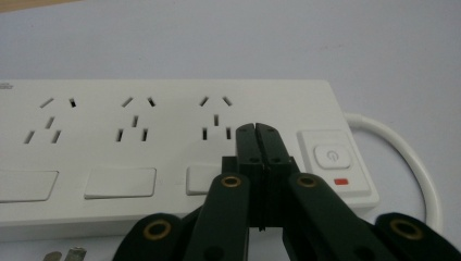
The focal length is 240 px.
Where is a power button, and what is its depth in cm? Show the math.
Location: (332, 154)
Edge pixels: (315, 157), (349, 157)
Span in pixels = 349 - 315 = 34 px
Actual span ≈ 1.8 cm
Depth = focal length × actual span / span in pixels = 240 × 1.8 / 34 = 12.7 cm
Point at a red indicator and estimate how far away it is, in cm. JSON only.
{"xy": [339, 182], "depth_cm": 11.2}
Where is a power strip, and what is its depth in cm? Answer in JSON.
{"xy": [114, 145], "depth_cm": 11.8}
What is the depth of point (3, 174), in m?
0.105
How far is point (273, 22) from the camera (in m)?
0.243
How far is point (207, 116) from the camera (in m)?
0.132
